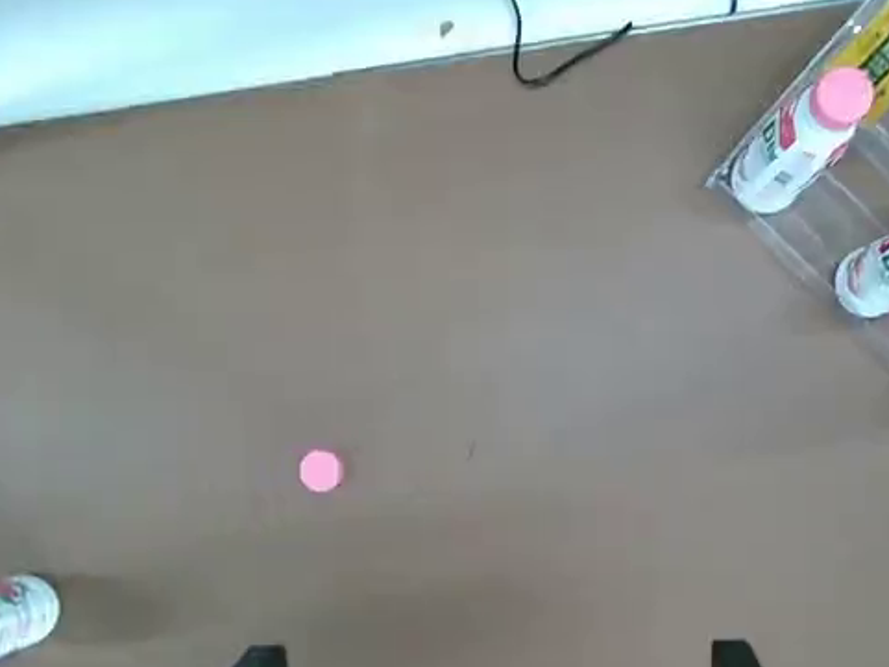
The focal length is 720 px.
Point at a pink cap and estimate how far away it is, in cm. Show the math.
Location: (845, 93)
Edges: (810, 97), (873, 97)
Apparent span = 873 - 810 = 63 px
Physical span ≈ 4.3 cm
Distance from the camera = focal length · physical span / apparent span = 720 · 4.3 / 63 = 49.1 cm
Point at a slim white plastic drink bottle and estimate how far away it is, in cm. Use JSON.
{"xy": [12, 616], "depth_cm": 62.1}
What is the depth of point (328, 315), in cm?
68.5
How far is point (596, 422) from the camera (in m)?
0.68
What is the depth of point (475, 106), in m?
0.69
